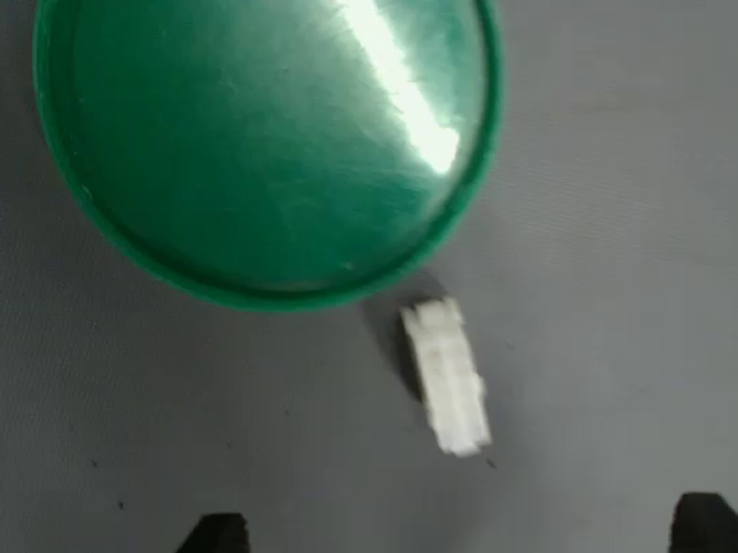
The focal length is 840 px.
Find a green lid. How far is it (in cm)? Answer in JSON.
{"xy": [265, 139], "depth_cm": 16.8}
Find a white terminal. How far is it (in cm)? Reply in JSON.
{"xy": [444, 375], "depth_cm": 17.1}
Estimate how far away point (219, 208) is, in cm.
17.1
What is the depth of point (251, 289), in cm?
17.6
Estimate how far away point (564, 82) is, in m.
0.173
